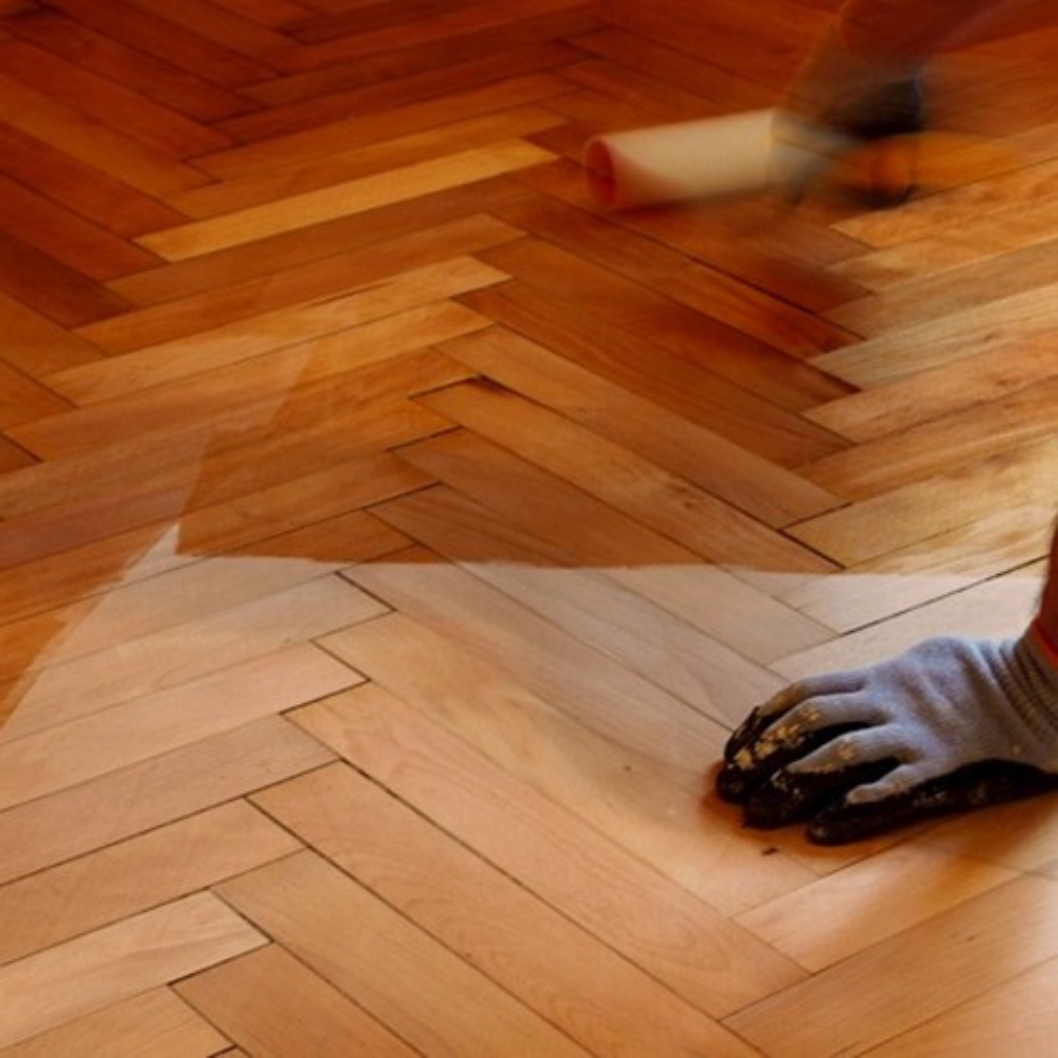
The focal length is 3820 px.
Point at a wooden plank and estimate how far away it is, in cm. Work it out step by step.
Pixel: (549, 851)
Edge pixels: (324, 703), (769, 991)
Size in pixels = √((769 - 324)² + (991 - 703)²) = 530 px
Physical size ≈ 33.8 cm
Distance from the camera = focal length × physical size / size in pixels = 3820 × 33.8 / 530 = 243.6 cm
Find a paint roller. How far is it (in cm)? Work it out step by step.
Pixel: (771, 161)
Edge pixels: (585, 161), (1008, 157)
Size in pixels = √((1008 - 585)² + (161 - 157)²) = 423 px
Physical size ≈ 34.5 cm
Distance from the camera = focal length × physical size / size in pixels = 3820 × 34.5 / 423 = 311.6 cm
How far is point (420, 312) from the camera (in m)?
3.08
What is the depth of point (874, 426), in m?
2.92
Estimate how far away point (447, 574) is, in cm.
271.4
